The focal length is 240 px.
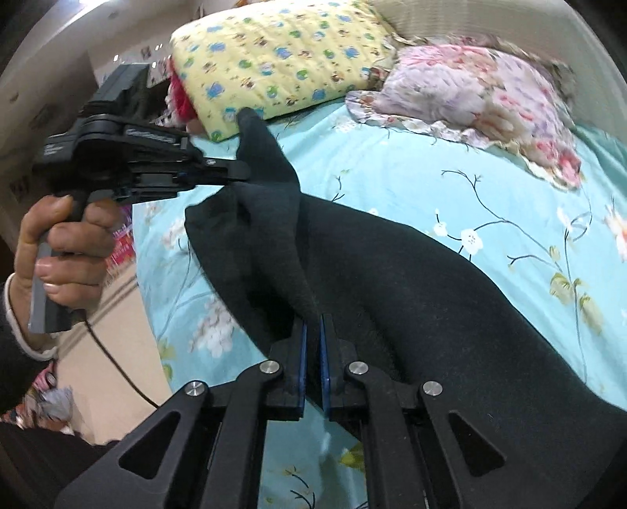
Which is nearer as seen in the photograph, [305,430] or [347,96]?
[305,430]

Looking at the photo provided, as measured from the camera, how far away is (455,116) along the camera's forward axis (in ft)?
0.99

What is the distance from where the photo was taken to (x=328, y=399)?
0.07 meters

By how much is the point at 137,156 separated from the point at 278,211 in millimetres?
110

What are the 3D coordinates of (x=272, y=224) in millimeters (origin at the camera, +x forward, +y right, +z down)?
(169, -28, -24)

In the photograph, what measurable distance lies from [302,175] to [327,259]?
0.20 meters

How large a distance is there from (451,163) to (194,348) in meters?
0.38

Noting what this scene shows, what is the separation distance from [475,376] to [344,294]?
0.10 metres

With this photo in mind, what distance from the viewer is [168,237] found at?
0.32 meters

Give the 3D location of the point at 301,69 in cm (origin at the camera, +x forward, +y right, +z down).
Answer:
(38.2, -1.9, -38.5)

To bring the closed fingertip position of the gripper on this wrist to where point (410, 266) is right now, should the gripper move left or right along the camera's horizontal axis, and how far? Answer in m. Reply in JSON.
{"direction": "right", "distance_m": 0.064}

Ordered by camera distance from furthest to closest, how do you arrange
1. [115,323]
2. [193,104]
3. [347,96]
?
[115,323], [347,96], [193,104]

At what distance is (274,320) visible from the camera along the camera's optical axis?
0.17m

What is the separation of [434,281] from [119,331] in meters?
1.70

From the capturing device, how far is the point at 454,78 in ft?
0.92

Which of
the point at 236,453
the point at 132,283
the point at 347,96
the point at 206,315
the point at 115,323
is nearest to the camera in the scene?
the point at 236,453

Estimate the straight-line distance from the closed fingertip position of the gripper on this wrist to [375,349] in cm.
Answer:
4.1

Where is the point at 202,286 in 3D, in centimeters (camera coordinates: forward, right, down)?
(24.3, -11.8, 3.1)

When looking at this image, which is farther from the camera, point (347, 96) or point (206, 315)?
point (347, 96)

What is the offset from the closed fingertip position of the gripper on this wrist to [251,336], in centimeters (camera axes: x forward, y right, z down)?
(5.9, -5.1, 2.8)

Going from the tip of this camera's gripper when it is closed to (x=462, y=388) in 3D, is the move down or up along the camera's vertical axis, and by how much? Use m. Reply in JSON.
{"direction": "down", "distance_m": 0.033}

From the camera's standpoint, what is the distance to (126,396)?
2.721ft

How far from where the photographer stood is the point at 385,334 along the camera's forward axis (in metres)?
0.14

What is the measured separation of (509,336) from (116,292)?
205.4 centimetres

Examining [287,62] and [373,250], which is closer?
[373,250]

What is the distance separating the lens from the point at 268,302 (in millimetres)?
184

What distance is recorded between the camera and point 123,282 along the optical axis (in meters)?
1.43
